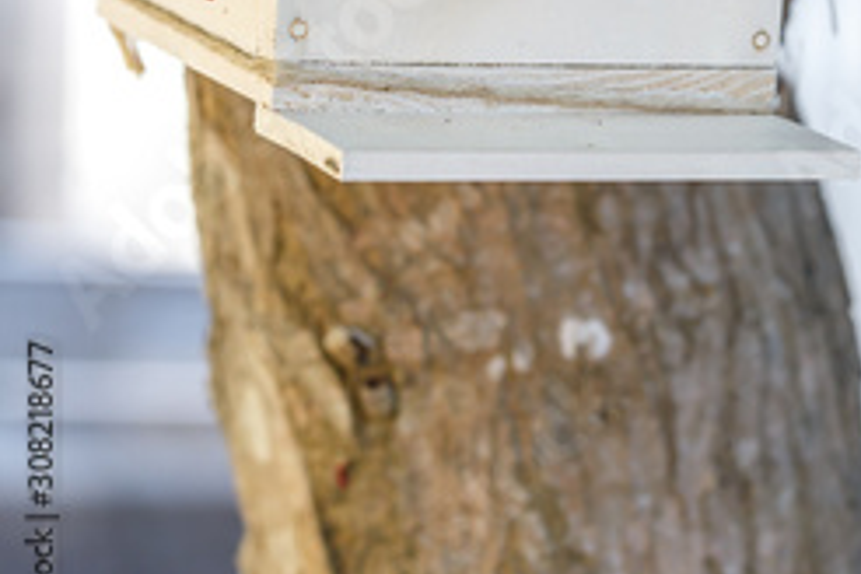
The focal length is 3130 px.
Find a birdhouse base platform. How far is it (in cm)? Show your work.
Location: (484, 127)
Endpoints: (106, 15), (855, 176)
Apparent span = √((855 - 106)² + (176 - 15)²) = 766 px
Actual span ≈ 18.3 cm
Distance = focal length × actual span / apparent span = 3130 × 18.3 / 766 = 74.8 cm
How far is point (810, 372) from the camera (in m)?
0.981
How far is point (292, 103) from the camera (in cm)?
74.5
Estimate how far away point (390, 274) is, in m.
0.922
